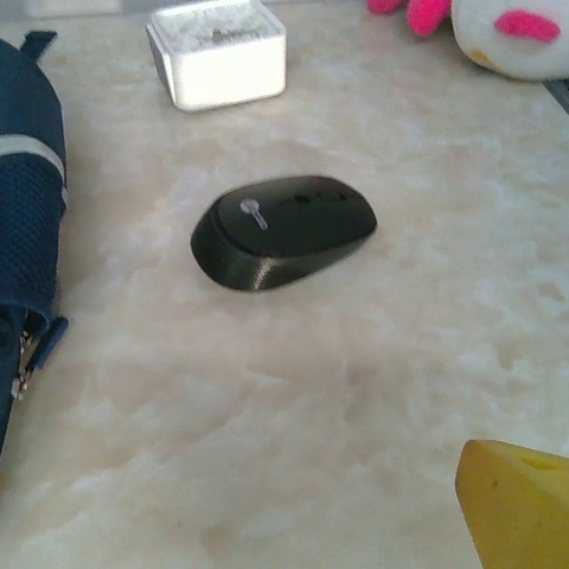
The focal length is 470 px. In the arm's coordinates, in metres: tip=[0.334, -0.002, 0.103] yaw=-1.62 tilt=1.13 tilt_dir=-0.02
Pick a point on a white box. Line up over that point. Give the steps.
White box: at (216, 53)
Spot straight below the gripper: (242, 551)
Gap right in the image ≈ -0.009 m
Gap up in the image ≈ 0.287 m
Image right, in the arm's axes = (cos(yaw), sin(yaw)) = (cos(-1.62), sin(-1.62)) = (-0.049, -0.999)
Image up, in the arm's axes = (-sin(yaw), cos(yaw)) = (0.999, -0.049)
Move = gap right · image right + gap up · image up = -0.009 · (-0.049, -0.999) + 0.287 · (0.999, -0.049) = (0.287, -0.005) m
Target = tip + move = (0.334, -0.002) + (0.287, -0.005) = (0.621, -0.007) m
Length of the move = √(0.287² + (-0.005)²) = 0.287 m
Lined up before the move (within 0.02 m)? 0.287 ≥ 0.02, so no
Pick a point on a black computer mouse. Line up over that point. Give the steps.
Black computer mouse: at (282, 229)
Spot straight below the gripper: (242, 551)
Gap right in the image ≈ 0.023 m
Gap up in the image ≈ 0.130 m
Image right, in the arm's axes = (cos(yaw), sin(yaw)) = (cos(-1.62), sin(-1.62)) = (-0.049, -0.999)
Image up, in the arm's axes = (-sin(yaw), cos(yaw)) = (0.999, -0.049)
Move = gap right · image right + gap up · image up = 0.023 · (-0.049, -0.999) + 0.130 · (0.999, -0.049) = (0.129, -0.029) m
Target = tip + move = (0.334, -0.002) + (0.129, -0.029) = (0.463, -0.031) m
Length of the move = √(0.129² + (-0.029)²) = 0.132 m
Lined up before the move (within 0.02 m)? 0.132 ≥ 0.02, so no
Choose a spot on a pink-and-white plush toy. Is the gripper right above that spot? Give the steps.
Pink-and-white plush toy: at (522, 30)
Spot straight below the gripper: (242, 551)
Gap right in the image ≈ 0.183 m
Gap up in the image ≈ 0.275 m
Image right, in the arm's axes = (cos(yaw), sin(yaw)) = (cos(-1.62), sin(-1.62)) = (-0.049, -0.999)
Image up, in the arm's axes = (-sin(yaw), cos(yaw)) = (0.999, -0.049)
Move = gap right · image right + gap up · image up = 0.183 · (-0.049, -0.999) + 0.275 · (0.999, -0.049) = (0.266, -0.196) m
Target = tip + move = (0.334, -0.002) + (0.266, -0.196) = (0.600, -0.198) m
Length of the move = √(0.266² + (-0.196)²) = 0.330 m
Lined up (within 0.02 m)? 0.330 ≥ 0.02, so no
